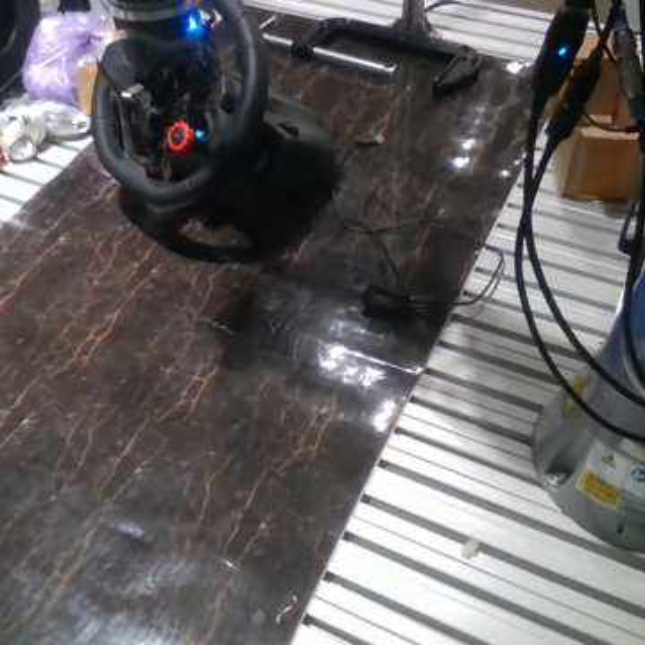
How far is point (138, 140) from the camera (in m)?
0.74
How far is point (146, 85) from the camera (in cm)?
73.3
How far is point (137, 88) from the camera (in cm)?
72.8
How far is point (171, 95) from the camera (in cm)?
75.3
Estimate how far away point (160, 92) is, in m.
0.75
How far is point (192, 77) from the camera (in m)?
0.77
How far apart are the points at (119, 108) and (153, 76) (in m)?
0.04
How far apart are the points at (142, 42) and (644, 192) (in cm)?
42.5
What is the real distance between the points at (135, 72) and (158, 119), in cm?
4.6
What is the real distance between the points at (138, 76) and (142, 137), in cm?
5.3
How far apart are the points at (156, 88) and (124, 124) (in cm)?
4.4
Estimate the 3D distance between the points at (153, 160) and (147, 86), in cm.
7.4
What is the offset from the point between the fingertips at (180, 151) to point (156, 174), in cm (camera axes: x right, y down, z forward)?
-1.8, 3.0, -3.6
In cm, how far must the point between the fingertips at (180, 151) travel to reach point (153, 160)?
5.6
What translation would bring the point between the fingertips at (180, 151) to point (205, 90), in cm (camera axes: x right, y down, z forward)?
2.7, -5.7, -1.7
